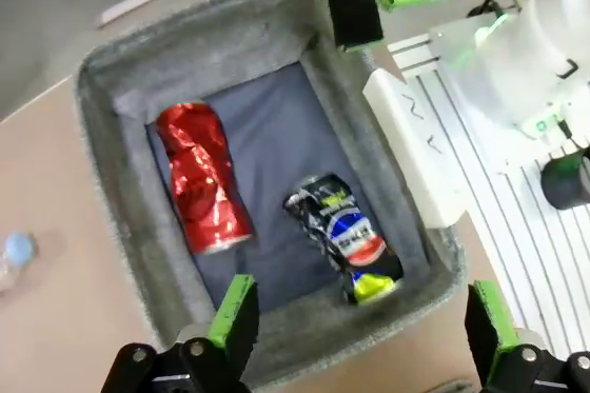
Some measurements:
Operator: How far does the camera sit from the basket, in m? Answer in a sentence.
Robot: The distance from the camera to the basket comes out to 0.322m.
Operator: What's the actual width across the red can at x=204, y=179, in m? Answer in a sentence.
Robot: The estimated width of the red can at x=204, y=179 is 0.054m.
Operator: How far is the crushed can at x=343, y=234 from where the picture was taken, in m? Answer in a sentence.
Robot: Along the camera's viewing axis, the crushed can at x=343, y=234 is 0.290m out.
